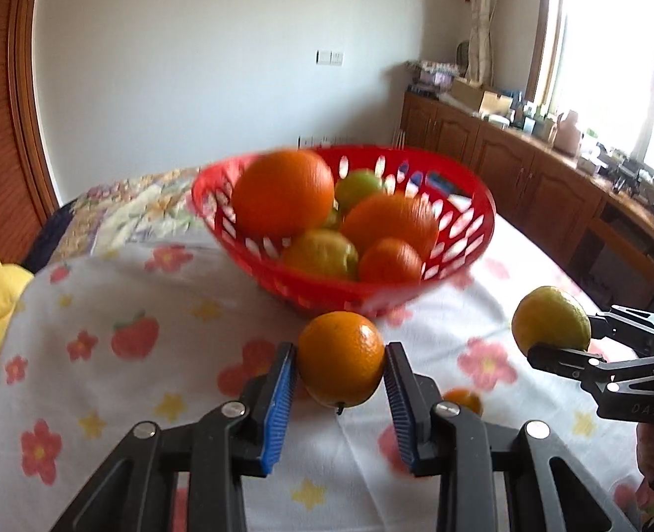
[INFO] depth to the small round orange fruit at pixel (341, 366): 3.9 in.
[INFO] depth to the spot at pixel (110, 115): 53.0 in.
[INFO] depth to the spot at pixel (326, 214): 9.8 in.
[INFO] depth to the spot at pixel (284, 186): 8.7 in.
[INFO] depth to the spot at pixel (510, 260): 13.3 in.
